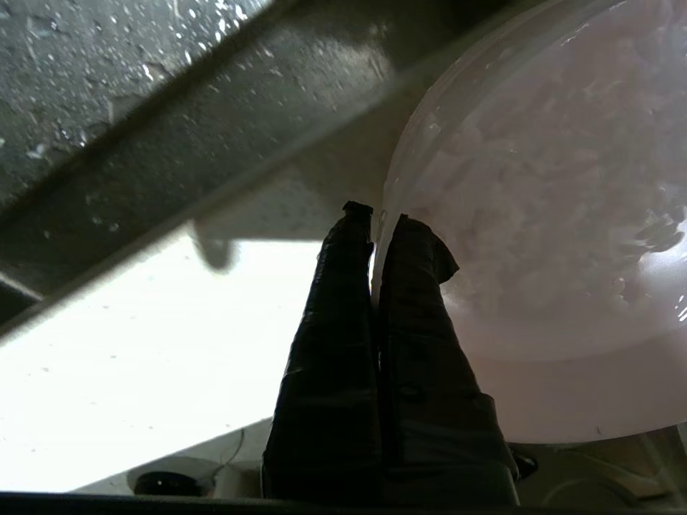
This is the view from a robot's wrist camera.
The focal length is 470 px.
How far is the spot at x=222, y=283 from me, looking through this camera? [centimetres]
15.9 centimeters

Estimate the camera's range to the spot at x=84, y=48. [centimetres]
29.8 centimeters

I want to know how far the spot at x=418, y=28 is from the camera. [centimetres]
27.9 centimeters

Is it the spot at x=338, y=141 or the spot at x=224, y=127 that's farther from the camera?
The spot at x=224, y=127

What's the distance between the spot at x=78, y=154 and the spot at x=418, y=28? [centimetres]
25.9 centimeters

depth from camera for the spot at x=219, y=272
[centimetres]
15.6 centimeters

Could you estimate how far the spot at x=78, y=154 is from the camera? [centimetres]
34.2 centimeters

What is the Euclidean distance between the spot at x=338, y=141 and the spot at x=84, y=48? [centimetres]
26.1 centimeters

